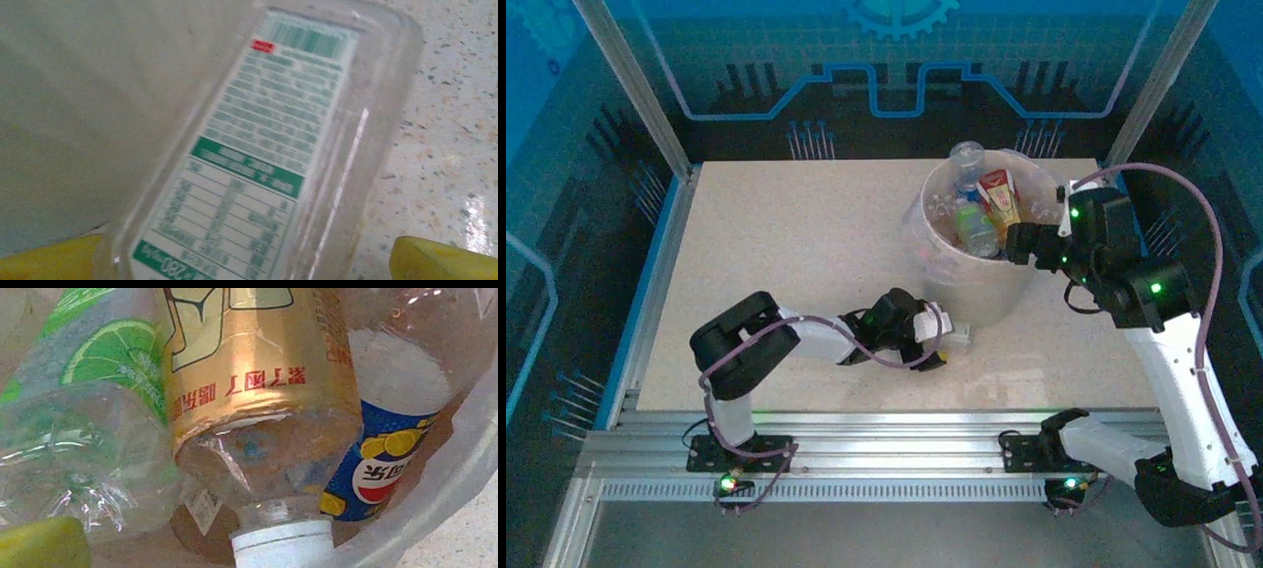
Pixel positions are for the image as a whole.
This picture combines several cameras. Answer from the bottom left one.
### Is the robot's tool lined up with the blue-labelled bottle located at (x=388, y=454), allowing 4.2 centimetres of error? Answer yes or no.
no

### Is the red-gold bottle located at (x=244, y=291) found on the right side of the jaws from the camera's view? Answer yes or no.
no

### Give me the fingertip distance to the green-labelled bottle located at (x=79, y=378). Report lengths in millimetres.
111

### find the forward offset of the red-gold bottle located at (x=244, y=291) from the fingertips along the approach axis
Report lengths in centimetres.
7.4

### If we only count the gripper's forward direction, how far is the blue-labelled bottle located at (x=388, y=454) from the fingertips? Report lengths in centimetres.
11.4

